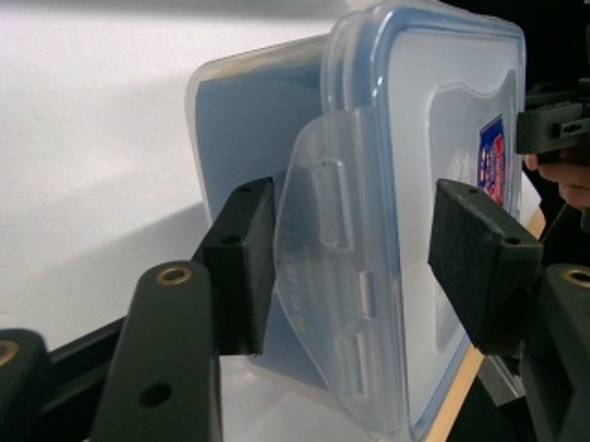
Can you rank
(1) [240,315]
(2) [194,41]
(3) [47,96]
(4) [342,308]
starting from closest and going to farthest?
(1) [240,315] → (4) [342,308] → (3) [47,96] → (2) [194,41]

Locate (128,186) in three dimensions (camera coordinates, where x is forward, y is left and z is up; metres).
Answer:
(0.171, 0.068, 0.014)

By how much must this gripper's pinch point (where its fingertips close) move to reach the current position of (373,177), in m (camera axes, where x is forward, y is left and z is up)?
(-0.009, -0.006, 0.006)

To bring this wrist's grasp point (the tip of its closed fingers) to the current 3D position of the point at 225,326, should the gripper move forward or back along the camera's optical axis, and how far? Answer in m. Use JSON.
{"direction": "back", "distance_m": 0.021}

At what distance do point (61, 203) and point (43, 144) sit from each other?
2.6 cm

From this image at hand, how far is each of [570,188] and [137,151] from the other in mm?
307

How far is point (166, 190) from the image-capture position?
7.09 inches

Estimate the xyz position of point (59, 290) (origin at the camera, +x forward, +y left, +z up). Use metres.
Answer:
(0.140, 0.078, -0.023)

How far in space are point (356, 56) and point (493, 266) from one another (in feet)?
0.182

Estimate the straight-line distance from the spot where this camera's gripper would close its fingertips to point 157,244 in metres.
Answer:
0.092

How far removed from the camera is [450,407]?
23.7 centimetres

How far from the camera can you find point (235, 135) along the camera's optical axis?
0.139m

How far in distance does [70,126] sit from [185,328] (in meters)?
0.140

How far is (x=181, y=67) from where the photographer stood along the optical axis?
0.220 metres

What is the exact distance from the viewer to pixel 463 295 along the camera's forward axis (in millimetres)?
88

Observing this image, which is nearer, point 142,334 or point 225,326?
point 142,334

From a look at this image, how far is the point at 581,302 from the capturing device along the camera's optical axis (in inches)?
2.36

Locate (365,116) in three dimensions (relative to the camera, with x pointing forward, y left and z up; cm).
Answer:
(9.4, -1.7, 2.5)

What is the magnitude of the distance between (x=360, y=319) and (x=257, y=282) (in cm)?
4.1

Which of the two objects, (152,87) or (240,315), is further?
(152,87)

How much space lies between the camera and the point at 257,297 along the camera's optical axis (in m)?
0.089

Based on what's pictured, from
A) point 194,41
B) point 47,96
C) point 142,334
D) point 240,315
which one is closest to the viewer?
point 142,334

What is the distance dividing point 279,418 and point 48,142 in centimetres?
14.0

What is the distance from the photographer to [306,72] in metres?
0.108

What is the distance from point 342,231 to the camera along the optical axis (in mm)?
107

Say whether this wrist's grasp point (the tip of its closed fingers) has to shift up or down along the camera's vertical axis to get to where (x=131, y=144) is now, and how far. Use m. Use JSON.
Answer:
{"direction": "up", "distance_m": 0.029}

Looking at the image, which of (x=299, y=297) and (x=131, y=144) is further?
(x=131, y=144)
